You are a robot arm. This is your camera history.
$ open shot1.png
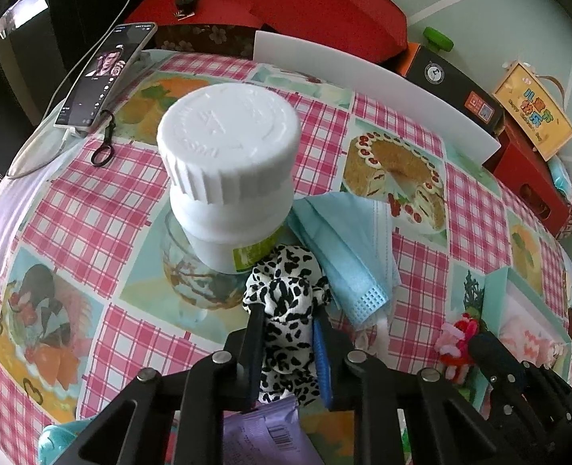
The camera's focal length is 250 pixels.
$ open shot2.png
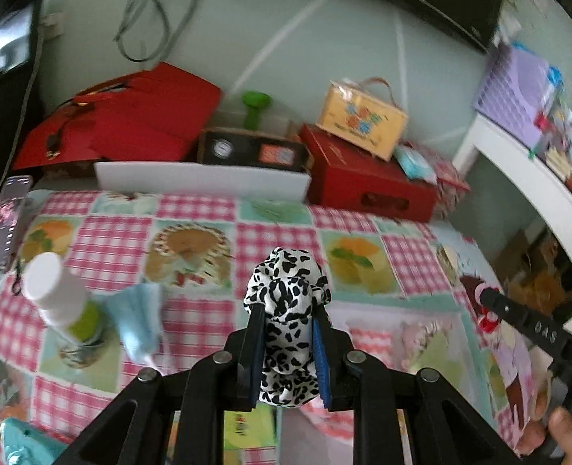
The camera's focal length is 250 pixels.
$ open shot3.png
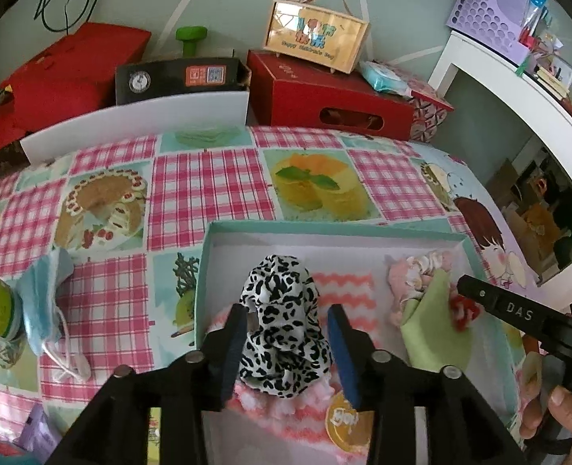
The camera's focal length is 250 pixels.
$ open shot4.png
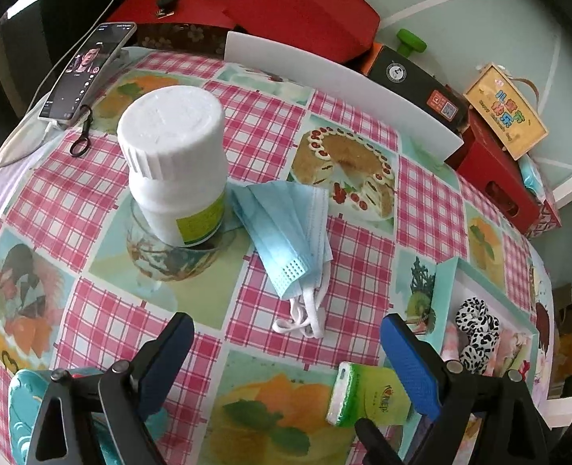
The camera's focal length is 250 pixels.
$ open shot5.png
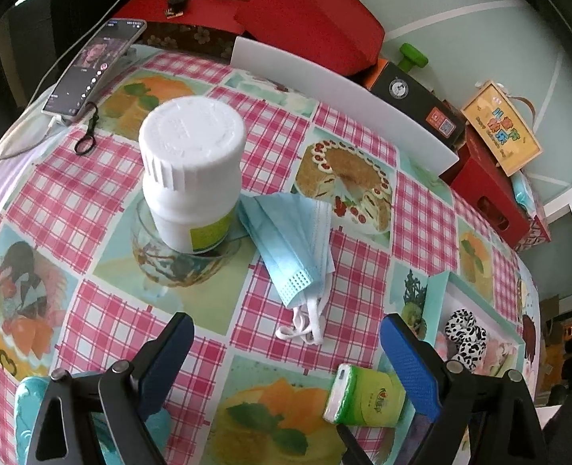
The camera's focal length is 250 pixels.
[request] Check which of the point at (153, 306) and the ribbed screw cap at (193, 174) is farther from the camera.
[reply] the point at (153, 306)
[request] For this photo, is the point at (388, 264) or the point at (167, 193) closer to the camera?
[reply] the point at (167, 193)
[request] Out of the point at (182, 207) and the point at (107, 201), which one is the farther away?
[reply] the point at (107, 201)
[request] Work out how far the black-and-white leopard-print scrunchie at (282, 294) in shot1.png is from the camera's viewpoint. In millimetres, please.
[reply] approximately 114 mm
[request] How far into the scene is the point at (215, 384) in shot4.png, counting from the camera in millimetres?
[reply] approximately 135 mm
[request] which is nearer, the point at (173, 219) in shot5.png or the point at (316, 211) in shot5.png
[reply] the point at (173, 219) in shot5.png
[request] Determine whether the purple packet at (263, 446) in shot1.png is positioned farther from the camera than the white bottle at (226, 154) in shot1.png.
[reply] yes
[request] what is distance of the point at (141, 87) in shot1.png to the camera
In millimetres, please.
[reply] approximately 213 mm
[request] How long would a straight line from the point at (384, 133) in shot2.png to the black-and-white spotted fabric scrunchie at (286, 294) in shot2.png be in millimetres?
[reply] approximately 539 mm
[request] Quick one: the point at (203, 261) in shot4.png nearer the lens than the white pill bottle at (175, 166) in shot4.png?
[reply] no
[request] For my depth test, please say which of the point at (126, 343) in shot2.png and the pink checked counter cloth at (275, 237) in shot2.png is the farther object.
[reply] the pink checked counter cloth at (275, 237) in shot2.png
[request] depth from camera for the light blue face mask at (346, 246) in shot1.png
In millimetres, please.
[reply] approximately 138 mm
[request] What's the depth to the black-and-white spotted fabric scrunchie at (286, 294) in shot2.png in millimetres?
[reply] approximately 109 mm
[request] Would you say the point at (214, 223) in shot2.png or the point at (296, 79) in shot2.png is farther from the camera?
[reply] the point at (296, 79) in shot2.png
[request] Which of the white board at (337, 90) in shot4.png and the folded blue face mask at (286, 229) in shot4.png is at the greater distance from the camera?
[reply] the white board
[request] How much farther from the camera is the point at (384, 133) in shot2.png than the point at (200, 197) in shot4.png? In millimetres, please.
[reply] 399 mm
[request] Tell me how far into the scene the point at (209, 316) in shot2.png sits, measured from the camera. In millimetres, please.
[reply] approximately 247 mm
